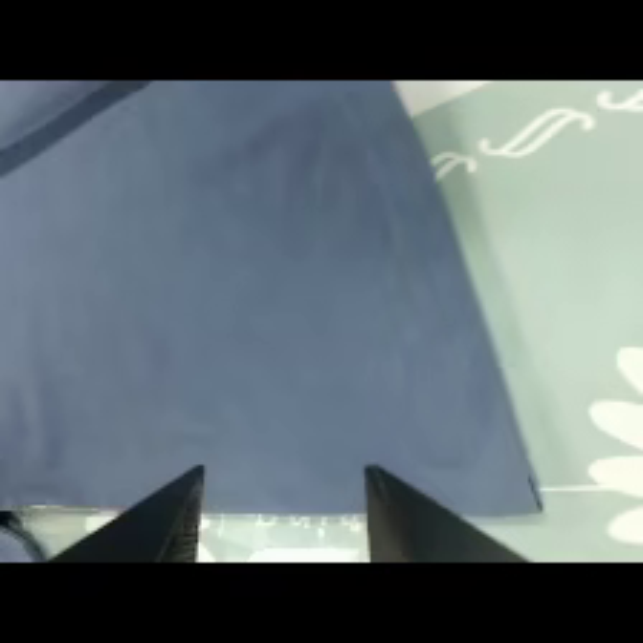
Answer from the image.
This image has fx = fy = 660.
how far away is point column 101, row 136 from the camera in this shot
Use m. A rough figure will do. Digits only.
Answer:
0.31
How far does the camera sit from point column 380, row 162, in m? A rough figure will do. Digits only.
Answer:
0.23
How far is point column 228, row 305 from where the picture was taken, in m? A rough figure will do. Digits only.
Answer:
0.30
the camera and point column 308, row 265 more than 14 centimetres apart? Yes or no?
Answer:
yes
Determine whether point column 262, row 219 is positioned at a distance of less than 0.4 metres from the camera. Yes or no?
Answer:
yes
